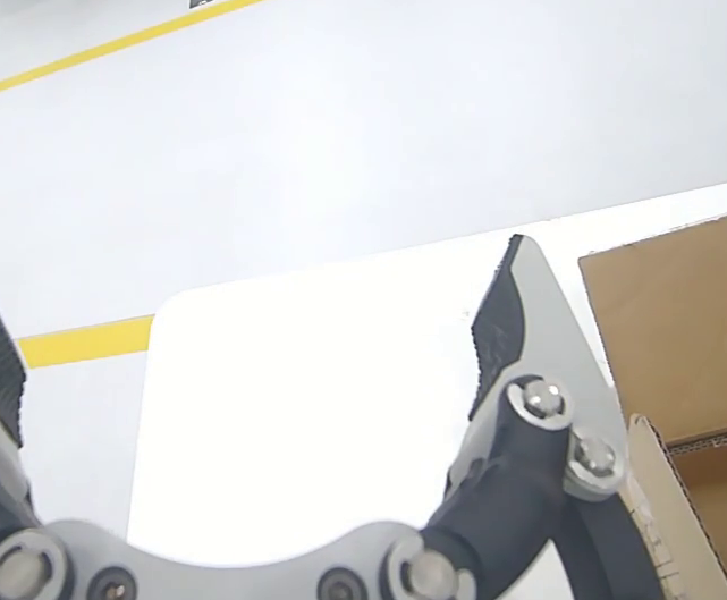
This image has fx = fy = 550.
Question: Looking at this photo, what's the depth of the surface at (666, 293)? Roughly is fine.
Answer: 0.4 meters

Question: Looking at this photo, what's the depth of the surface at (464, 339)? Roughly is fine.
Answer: 0.6 meters

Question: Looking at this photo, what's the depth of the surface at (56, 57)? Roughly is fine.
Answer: 2.1 meters

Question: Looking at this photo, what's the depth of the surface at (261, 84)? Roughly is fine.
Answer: 1.8 meters

